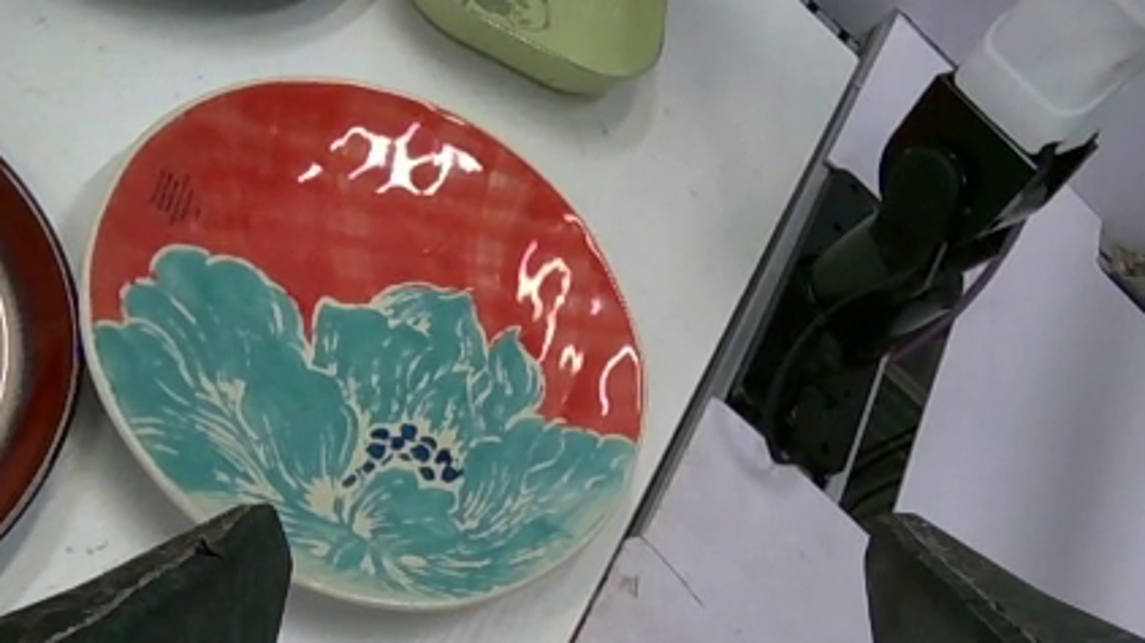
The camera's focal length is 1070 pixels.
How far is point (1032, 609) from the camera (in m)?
0.10
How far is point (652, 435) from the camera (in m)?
0.48
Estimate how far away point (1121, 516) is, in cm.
66.7
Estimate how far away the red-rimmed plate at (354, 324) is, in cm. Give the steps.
True size ~ 21.1 cm
Opposite edges: (117, 186), (620, 498)
Size in pixels = sqrt((620 - 117)**2 + (498 - 186)**2) = 592 px
Distance = focal length * true size / size in pixels = 1070 * 21.1 / 592 = 38.1 cm
